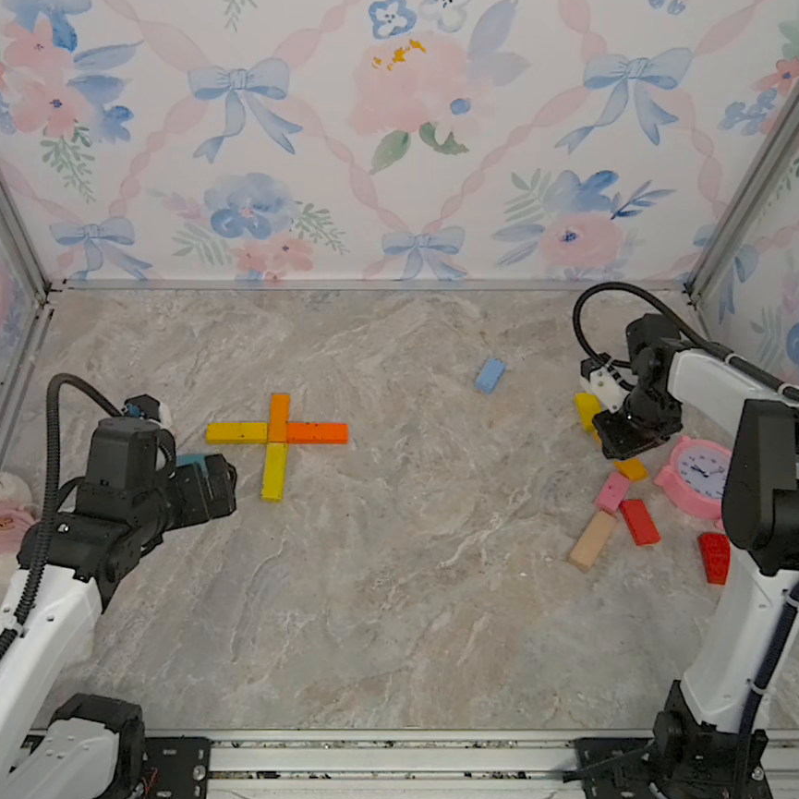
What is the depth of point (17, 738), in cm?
46.5
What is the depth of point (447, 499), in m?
0.966
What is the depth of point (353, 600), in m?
0.880
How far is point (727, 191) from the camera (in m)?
1.105
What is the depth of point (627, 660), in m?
0.835
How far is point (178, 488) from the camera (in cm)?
72.9
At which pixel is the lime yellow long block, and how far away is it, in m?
(275, 462), 0.997 m
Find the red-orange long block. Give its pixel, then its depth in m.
(297, 431), 1.026 m
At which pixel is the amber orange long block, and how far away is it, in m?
(282, 415), 1.054 m
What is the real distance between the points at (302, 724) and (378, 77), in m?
0.841
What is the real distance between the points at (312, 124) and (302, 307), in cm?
31.1
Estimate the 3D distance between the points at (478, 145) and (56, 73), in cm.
62.0
